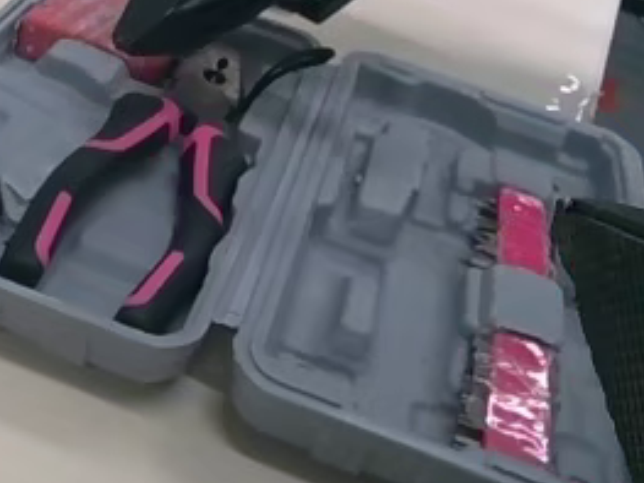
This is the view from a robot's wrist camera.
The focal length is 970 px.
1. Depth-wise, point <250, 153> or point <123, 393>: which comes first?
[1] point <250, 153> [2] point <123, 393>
[2] point <123, 393>
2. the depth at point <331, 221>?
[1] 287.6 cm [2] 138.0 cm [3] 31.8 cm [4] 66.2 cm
[3] 31.8 cm
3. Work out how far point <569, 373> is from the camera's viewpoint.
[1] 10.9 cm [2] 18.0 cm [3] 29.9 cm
[3] 29.9 cm
